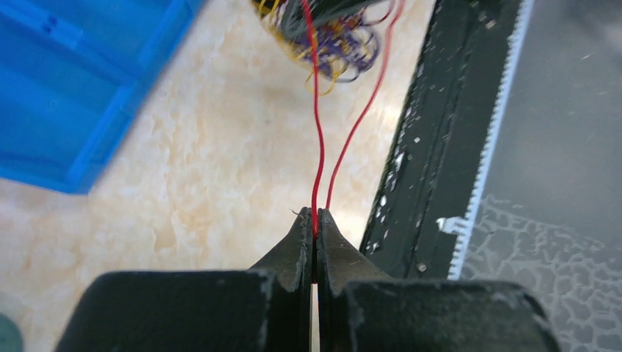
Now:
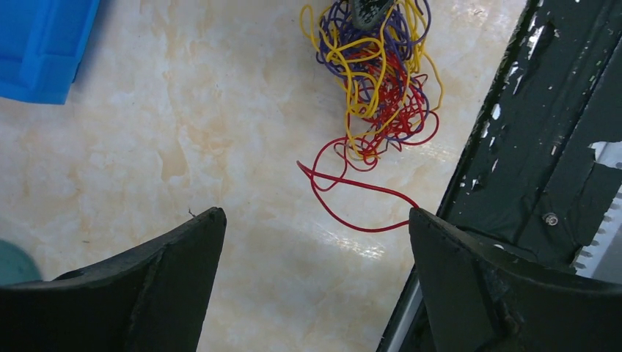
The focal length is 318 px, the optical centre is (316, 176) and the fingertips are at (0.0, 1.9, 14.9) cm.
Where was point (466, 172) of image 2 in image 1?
[370, 239]
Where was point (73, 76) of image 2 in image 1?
[98, 176]
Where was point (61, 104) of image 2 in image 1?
[86, 195]
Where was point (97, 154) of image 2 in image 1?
[102, 232]
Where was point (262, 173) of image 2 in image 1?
[233, 243]
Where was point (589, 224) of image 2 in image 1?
[443, 269]
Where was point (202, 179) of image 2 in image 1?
[186, 249]
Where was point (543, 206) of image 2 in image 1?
[416, 259]
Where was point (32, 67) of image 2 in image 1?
[77, 170]
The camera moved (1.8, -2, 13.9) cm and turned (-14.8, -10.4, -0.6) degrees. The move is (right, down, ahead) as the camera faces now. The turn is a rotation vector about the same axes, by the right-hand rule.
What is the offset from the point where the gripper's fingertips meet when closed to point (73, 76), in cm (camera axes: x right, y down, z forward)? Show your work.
Same point in image 1: (98, 176)
Lens distortion: small
Corrected for the turn = (98, 176) rotated by (14.8, 10.4, 0.6) degrees = (169, 94)
Shift in x = 169 − 73 = 96 px
Pixels from centre = 169 − 316 = -147 px
Depth = (focal length × move right − pixels from centre × move ahead) / shift = (318 × 1.8 − (-147) × 13.9) / 96 = (572.4 − (-2043.3)) / 96 = 2615.7 / 96 = 27.2 cm
Right of the camera ≈ -21.1 cm
Down from the camera ≈ -8.6 cm
From the fingertips = (right, down, depth) − fingertips = (-21.1, -8.6, 27.2) − (0.0, 1.9, 14.9) = (-21.1, -10.5, 12.3) cm
Is that point where the fingertips would close? no
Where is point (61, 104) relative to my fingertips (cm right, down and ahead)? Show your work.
Same point in image 1: (86, 195)
Lens distortion: small
Corrected for the turn = (86, 195) rotated by (14.8, 10.4, 0.6) degrees = (162, 112)
Shift in x = 162 − 61 = 101 px
Pixels from centre = 162 − 316 = -154 px
Depth = (focal length × move right − pixels from centre × move ahead) / shift = (318 × 1.8 − (-154) × 13.9) / 101 = (572.4 − (-2140.6)) / 101 = 2713 / 101 = 26.9 cm
Right of the camera ≈ -21.9 cm
Down from the camera ≈ -6.1 cm
From the fingertips = (right, down, depth) − fingertips = (-21.9, -6.1, 26.9) − (0.0, 1.9, 14.9) = (-21.9, -8.0, 12.0) cm
Is that point where the fingertips would close? no
